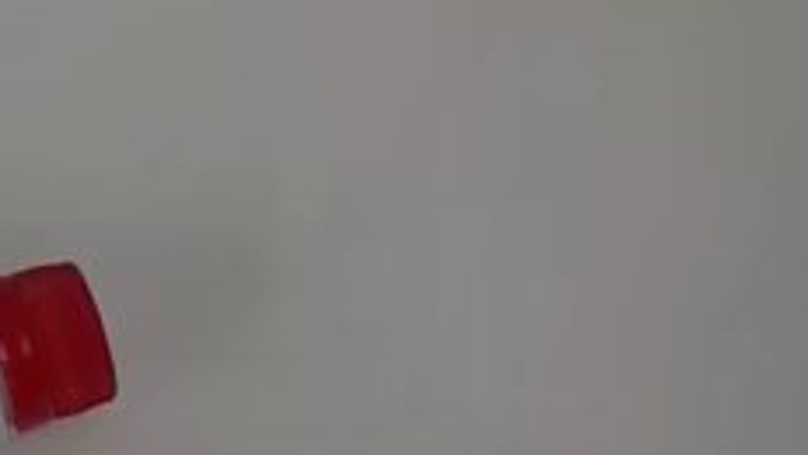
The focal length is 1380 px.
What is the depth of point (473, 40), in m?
0.374
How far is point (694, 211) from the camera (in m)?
0.365
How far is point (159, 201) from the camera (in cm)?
32.3
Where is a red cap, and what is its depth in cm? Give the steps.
Location: (47, 344)
Endpoints: (22, 272), (71, 414)
Size in pixels = √((71 − 22)² + (414 − 272)²) = 150 px
Actual size ≈ 2.9 cm
Distance from the camera = focal length × actual size ÷ size in pixels = 1380 × 2.9 ÷ 150 = 26.7 cm
